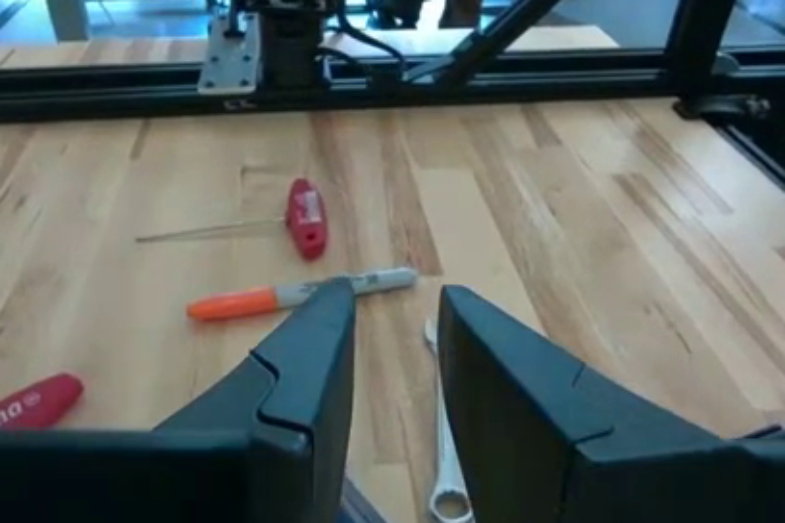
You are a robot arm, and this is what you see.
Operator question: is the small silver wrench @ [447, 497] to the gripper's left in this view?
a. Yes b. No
b.
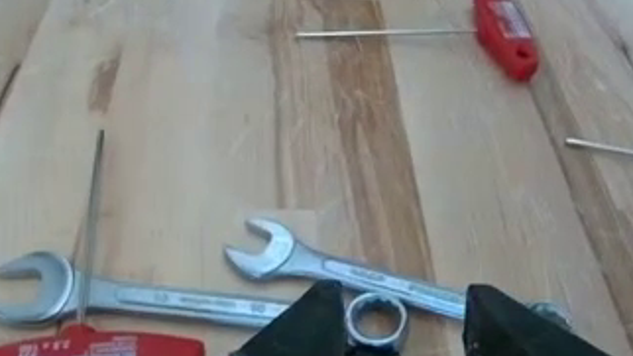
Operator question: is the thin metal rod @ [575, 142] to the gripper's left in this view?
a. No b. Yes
a.
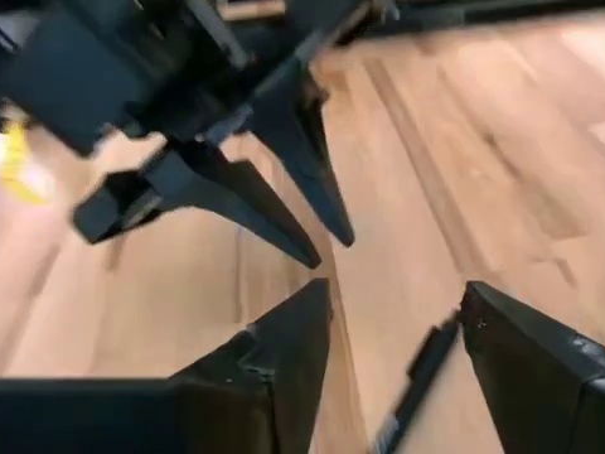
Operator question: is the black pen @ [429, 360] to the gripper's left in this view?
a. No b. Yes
a.
